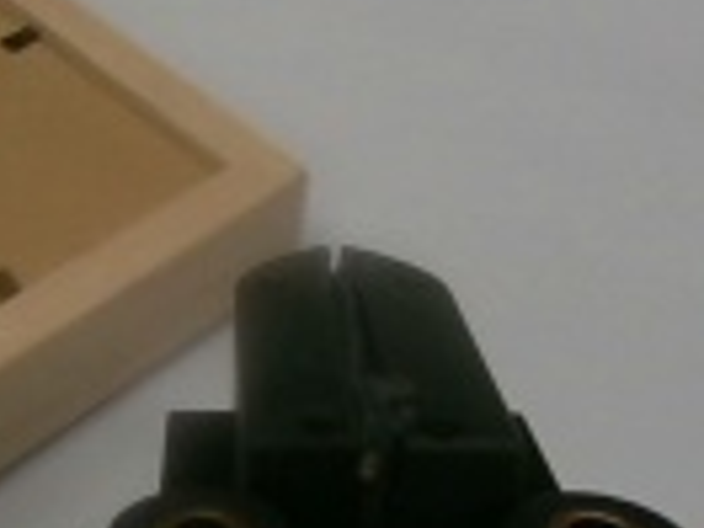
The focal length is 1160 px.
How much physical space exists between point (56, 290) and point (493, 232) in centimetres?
9.5

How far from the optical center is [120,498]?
0.177 m

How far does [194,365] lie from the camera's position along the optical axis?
0.648ft

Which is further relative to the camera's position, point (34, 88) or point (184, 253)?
point (34, 88)

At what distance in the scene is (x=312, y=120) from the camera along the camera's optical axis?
245 mm

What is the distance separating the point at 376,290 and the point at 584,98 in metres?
0.173

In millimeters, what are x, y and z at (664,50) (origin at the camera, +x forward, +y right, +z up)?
(280, 71, 49)

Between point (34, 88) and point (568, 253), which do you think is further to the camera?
point (568, 253)

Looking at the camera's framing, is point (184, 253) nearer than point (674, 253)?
Yes

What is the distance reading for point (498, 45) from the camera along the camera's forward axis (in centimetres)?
27.2

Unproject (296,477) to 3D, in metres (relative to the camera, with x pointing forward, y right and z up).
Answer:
(0.078, -0.004, -0.014)

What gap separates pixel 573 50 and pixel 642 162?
3.8 cm

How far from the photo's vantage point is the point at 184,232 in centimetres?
18.0

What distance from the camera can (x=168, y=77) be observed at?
20.3cm

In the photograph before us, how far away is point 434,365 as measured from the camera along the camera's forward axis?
8.9 centimetres

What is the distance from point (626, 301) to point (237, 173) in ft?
0.263

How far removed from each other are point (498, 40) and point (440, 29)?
1.4 centimetres

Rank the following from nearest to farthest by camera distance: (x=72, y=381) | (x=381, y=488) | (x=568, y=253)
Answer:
(x=381, y=488), (x=72, y=381), (x=568, y=253)

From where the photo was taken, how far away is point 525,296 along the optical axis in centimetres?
21.9

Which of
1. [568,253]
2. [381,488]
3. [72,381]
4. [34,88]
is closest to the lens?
[381,488]

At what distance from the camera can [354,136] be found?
0.798ft

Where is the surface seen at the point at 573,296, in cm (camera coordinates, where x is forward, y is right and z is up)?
(22.1, 4.0, -0.6)

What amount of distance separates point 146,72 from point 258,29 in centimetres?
6.6
